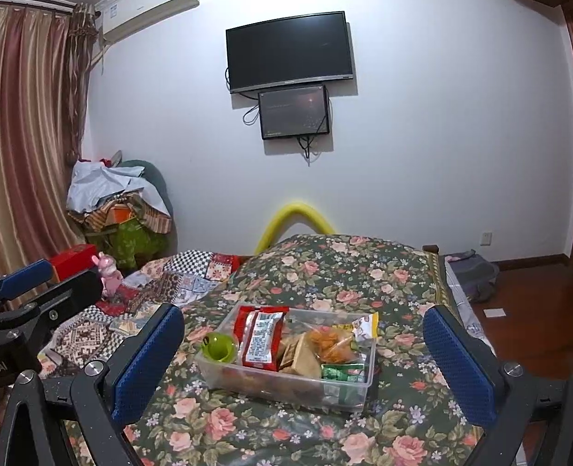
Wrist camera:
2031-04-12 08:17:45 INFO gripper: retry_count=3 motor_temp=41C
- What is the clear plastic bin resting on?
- A floral cloth
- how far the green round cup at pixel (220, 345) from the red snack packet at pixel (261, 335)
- Around 6.4 cm
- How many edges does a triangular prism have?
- A triangular prism has nine edges.
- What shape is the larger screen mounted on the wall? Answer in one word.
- Rectangular
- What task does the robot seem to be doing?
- Picking items from a bin
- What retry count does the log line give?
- The log line gives a retry count of 3.
